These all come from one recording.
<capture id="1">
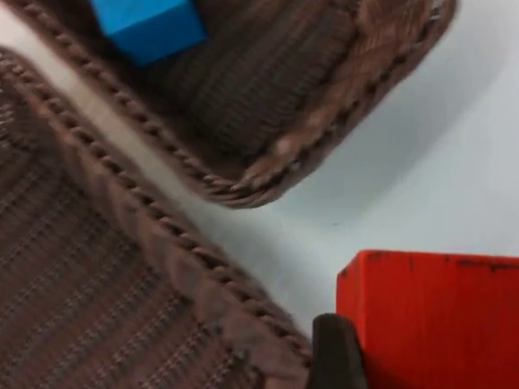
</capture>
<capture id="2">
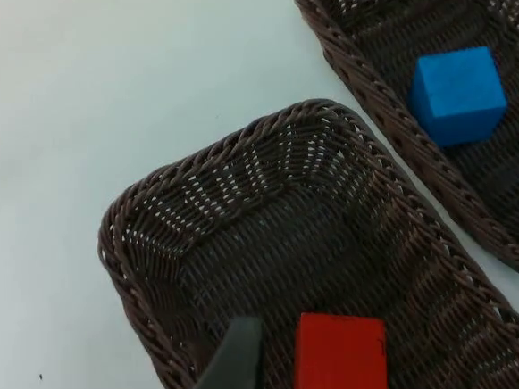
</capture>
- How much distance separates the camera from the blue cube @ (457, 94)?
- 0.374 metres.
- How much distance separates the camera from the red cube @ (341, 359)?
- 0.304 metres.
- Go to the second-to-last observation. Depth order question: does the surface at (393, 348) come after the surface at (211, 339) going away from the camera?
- Nope.
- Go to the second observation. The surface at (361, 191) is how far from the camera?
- 0.377 metres.
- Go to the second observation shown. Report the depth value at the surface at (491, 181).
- 0.402 metres.
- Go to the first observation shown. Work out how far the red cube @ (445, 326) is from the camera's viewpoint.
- 0.100 metres.
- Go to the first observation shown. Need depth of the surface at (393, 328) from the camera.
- 0.100 metres.
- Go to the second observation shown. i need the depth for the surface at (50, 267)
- 0.392 metres.
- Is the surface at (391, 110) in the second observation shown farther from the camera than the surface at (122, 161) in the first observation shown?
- Yep.
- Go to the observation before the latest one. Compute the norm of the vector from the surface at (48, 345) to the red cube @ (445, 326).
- 0.272 metres.
